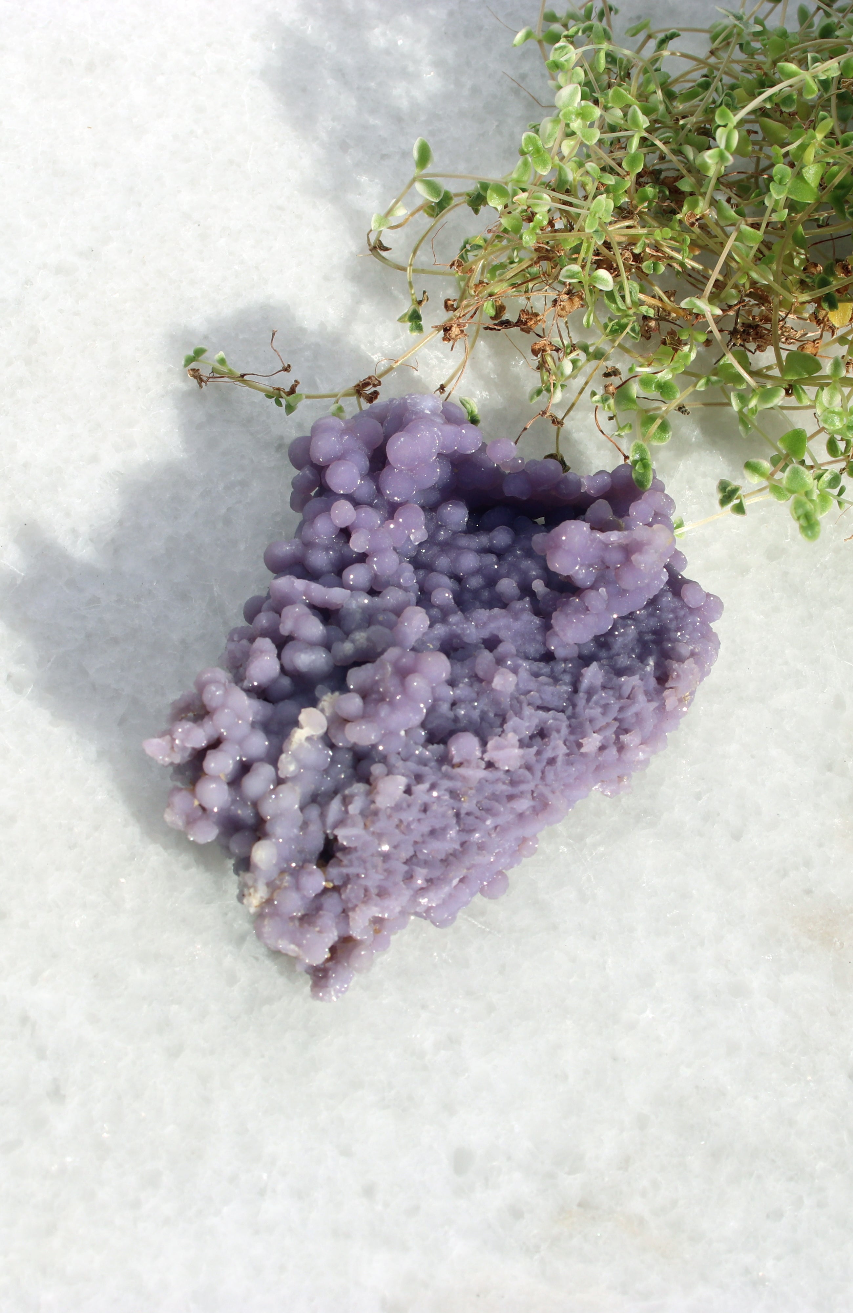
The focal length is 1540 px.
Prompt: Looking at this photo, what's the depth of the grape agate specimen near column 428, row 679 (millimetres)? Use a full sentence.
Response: The camera sees the grape agate specimen near column 428, row 679 at a depth of 197 millimetres.

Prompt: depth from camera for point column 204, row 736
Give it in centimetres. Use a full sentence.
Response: From the viewpoint of this photo, point column 204, row 736 is 19.7 centimetres away.

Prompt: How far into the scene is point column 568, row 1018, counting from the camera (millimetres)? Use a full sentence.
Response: Point column 568, row 1018 appears at a camera distance of 220 millimetres.

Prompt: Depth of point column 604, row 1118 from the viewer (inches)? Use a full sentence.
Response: Measured from the camera, point column 604, row 1118 is 8.6 inches away.

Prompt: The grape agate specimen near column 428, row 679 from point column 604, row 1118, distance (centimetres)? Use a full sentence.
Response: The distance separating the grape agate specimen near column 428, row 679 and point column 604, row 1118 is roughly 7.0 centimetres.

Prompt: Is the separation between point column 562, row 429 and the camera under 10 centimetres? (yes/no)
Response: No

